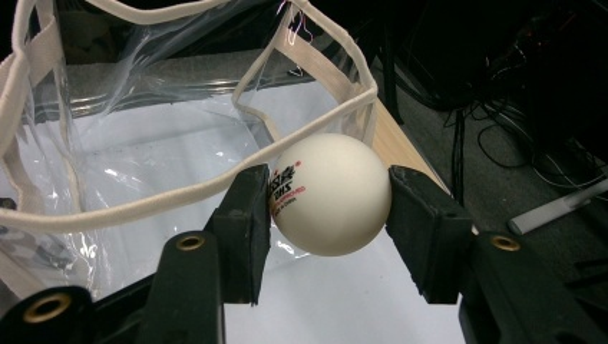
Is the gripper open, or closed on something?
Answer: The gripper is closed on an object, holding it between its two fingers.
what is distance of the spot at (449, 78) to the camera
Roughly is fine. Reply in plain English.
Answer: From the look of it, the spot at (449, 78) is 1.5 m from the camera.
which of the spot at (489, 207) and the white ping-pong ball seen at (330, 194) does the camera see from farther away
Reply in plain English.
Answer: In this photo, of the spot at (489, 207) and the white ping-pong ball seen at (330, 194), the more distant one is the spot at (489, 207).
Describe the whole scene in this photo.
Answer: A black two-fingered gripper holds a white ball with red and black printing on it. Behind it is a clear plastic bag or container with cream-coloured fabric edging, on a light surface. Dark cables lie on a grey floor to the right.
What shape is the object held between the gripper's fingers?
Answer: Round, like a sphere
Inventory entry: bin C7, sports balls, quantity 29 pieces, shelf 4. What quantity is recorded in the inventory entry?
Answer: 29 pieces
